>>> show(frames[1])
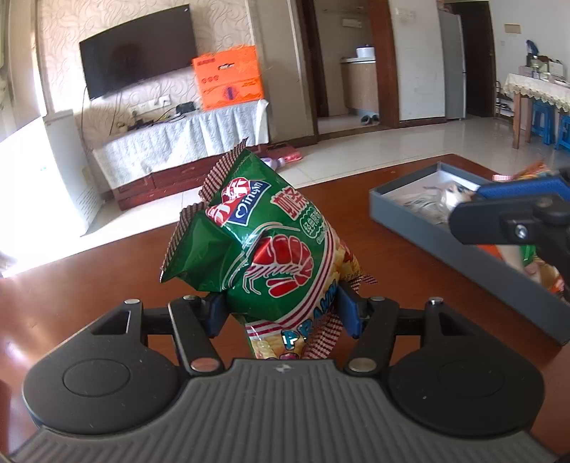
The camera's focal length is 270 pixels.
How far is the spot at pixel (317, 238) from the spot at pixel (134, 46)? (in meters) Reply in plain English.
A string stretched from the spot at pixel (317, 238) to the spot at pixel (134, 46) would measure 2.21 m.
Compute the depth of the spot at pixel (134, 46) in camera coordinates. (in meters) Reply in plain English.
In this image, the depth of the spot at pixel (134, 46) is roughly 1.43 m.
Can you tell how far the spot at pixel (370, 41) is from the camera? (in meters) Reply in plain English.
The depth of the spot at pixel (370, 41) is 3.14 m.
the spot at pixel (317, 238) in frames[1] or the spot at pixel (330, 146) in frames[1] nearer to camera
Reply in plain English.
The spot at pixel (317, 238) in frames[1] and the spot at pixel (330, 146) in frames[1] differ in depth, and the closer of them is the spot at pixel (317, 238) in frames[1].
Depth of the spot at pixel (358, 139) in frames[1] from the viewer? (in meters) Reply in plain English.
Seen from the camera, the spot at pixel (358, 139) in frames[1] lies at a depth of 2.31 m.
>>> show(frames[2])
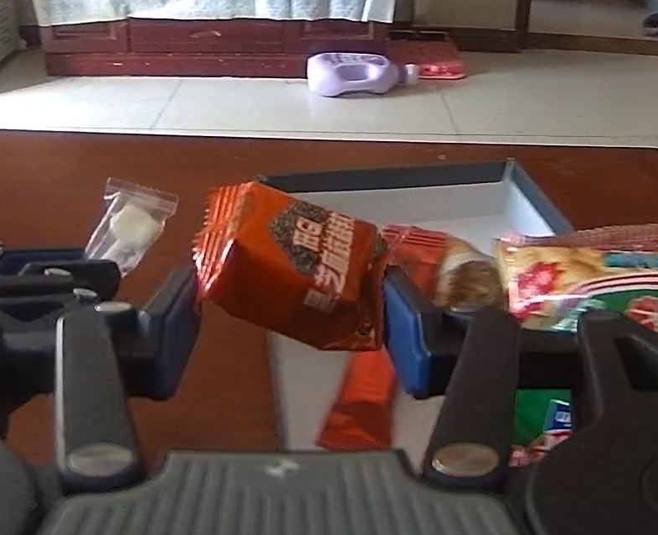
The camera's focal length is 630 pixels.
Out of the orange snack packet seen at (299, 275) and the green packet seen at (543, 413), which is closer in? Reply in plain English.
Looking at the orange snack packet seen at (299, 275) and the green packet seen at (543, 413), the camera sits closer to the orange snack packet.
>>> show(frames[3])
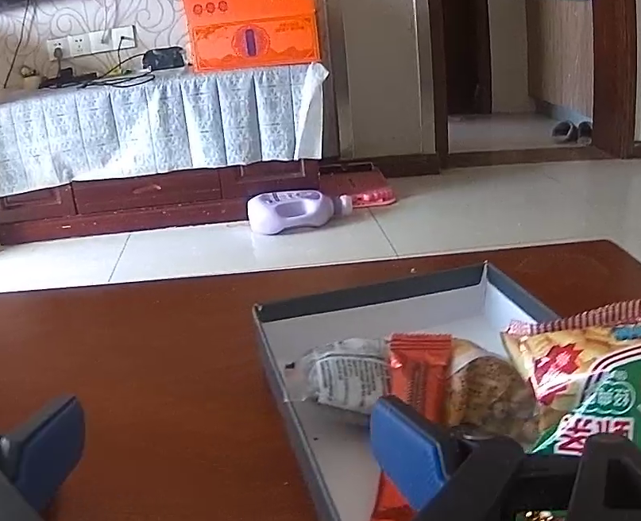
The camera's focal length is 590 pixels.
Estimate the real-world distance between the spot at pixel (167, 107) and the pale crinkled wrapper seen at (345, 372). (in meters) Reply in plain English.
As the crow flies, the spot at pixel (167, 107) to the pale crinkled wrapper seen at (345, 372) is 1.65 m.
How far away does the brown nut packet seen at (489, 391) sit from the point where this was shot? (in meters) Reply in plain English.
The range from the camera to the brown nut packet seen at (489, 391) is 0.30 m.
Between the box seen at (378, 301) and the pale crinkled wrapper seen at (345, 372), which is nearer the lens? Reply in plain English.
Between the pale crinkled wrapper seen at (345, 372) and the box seen at (378, 301), the one that comes first in depth is the pale crinkled wrapper.
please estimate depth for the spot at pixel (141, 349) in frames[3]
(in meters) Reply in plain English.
The spot at pixel (141, 349) in frames[3] is at a depth of 0.41 m.
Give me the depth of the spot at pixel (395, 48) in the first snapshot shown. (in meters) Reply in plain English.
The z-distance from the camera to the spot at pixel (395, 48) in the first snapshot shown is 2.12 m.
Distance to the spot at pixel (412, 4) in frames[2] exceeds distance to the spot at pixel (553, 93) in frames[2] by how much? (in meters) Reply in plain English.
Relative to the camera, the spot at pixel (412, 4) in frames[2] is deeper than the spot at pixel (553, 93) in frames[2] by 0.28 m.
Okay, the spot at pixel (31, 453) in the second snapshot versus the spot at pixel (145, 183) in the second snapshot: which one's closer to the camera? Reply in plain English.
Of the two, the spot at pixel (31, 453) in the second snapshot and the spot at pixel (145, 183) in the second snapshot, the one nearest the camera is the spot at pixel (31, 453) in the second snapshot.
